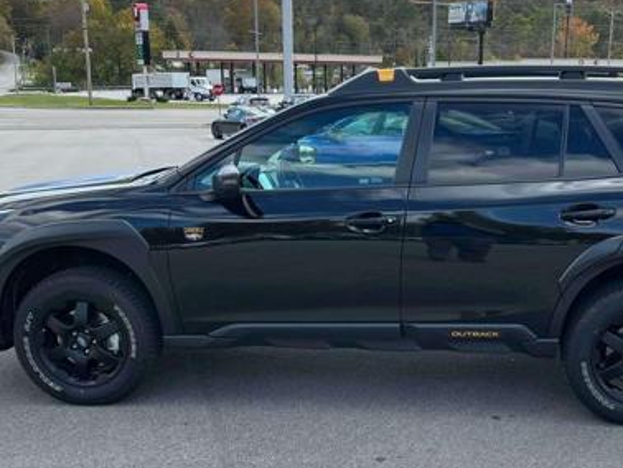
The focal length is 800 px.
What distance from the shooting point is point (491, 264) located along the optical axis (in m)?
3.94

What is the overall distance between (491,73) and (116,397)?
8.79ft

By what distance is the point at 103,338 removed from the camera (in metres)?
4.42

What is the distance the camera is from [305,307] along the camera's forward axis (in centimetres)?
418

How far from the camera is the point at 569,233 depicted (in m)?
3.86

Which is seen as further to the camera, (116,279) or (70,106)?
(70,106)

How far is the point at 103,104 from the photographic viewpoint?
65985 mm

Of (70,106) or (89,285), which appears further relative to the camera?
(70,106)

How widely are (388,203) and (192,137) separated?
25983 millimetres

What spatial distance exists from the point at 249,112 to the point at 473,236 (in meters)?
29.2

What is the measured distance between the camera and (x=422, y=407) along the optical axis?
433 centimetres

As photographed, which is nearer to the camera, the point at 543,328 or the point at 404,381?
the point at 543,328

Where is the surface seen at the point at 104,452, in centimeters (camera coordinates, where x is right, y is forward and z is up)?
(-99, 391, -105)

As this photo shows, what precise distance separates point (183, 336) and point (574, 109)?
237 centimetres

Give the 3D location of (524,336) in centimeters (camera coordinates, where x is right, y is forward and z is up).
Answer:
(109, 399, -52)

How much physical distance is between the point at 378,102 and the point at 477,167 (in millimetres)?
615

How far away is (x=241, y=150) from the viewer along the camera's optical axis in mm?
4281

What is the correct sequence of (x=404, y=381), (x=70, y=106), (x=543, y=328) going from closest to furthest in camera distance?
(x=543, y=328), (x=404, y=381), (x=70, y=106)

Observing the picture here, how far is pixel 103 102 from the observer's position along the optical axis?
68.8 meters

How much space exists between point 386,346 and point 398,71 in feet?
4.77

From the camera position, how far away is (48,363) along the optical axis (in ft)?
14.7

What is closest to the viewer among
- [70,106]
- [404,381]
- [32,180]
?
[404,381]

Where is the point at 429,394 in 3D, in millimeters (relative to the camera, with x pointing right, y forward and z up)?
(676, 4522, -923)
